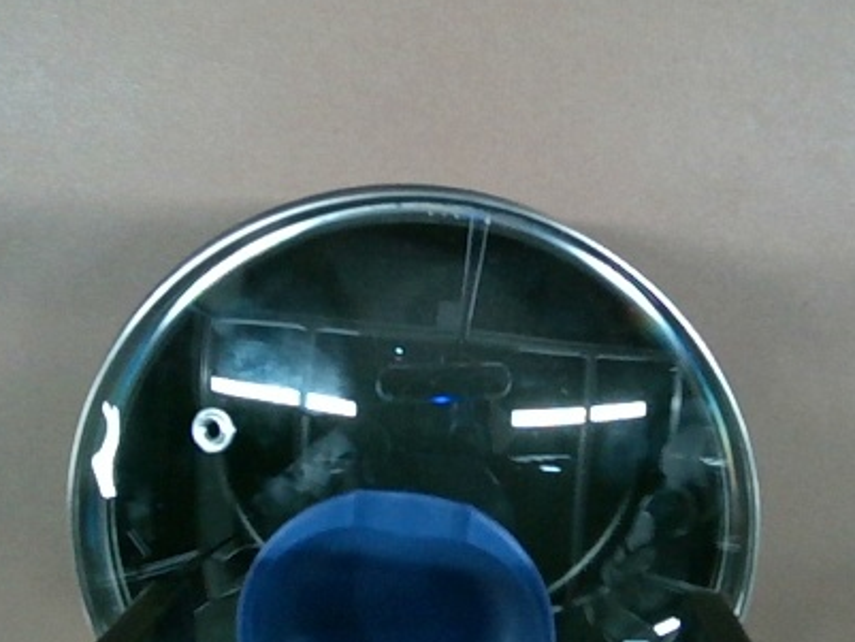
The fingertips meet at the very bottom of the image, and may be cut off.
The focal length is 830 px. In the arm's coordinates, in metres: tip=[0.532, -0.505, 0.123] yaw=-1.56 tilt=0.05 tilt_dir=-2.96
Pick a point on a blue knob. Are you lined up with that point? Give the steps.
Blue knob: pixel (395, 626)
Where the gripper would land: (438, 637)
Gap right in the picture ~ -0.008 m
Gap up in the picture ~ 0.005 m
Picture right, in the arm's axes = (cos(yaw), sin(yaw)) = (cos(-1.56), sin(-1.56)) = (0.011, -1.000)
Picture up, in the arm's axes = (-sin(yaw), cos(yaw)) = (1.000, 0.011)
Move = gap right * picture right + gap up * picture up = -0.008 * (0.011, -1.000) + 0.005 * (1.000, 0.011) = (0.005, 0.008) m
Goal = tip + move = (0.532, -0.505) + (0.005, 0.008) = (0.537, -0.497) m
Length of the move = sqrt(0.005**2 + 0.008**2) = 0.009 m
Lined up (within 0.02 m)? 0.009 < 0.02, so yes
